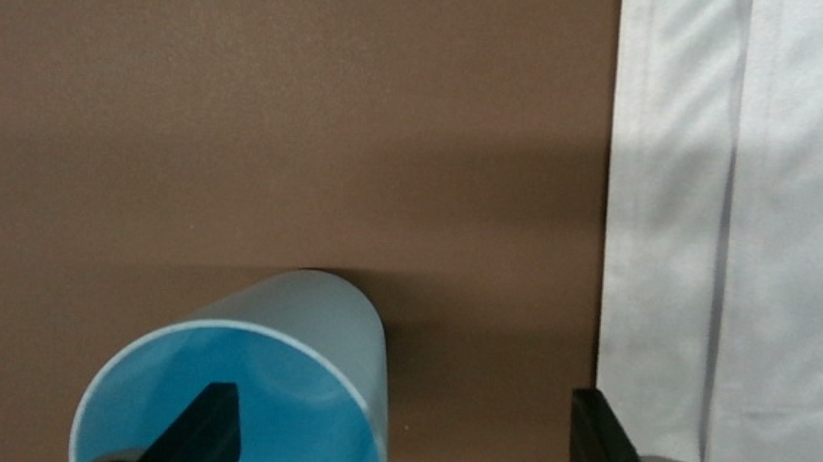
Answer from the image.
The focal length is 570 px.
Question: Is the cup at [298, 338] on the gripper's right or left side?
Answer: Left

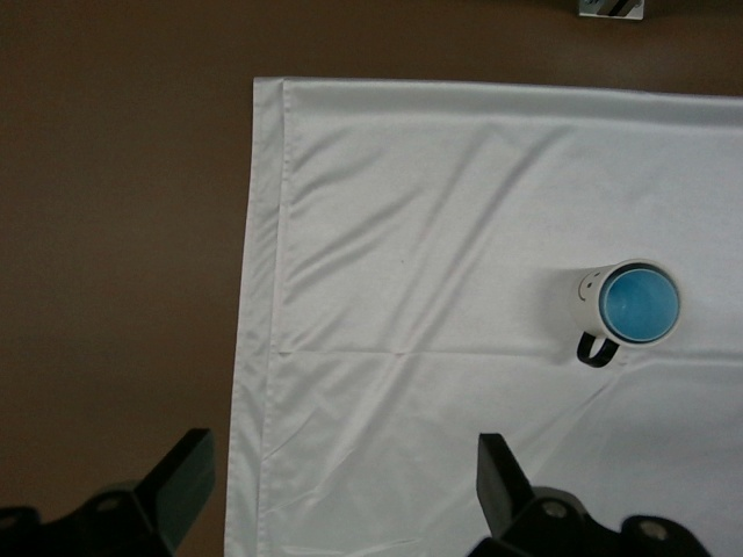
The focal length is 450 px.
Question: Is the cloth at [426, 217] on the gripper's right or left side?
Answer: Right

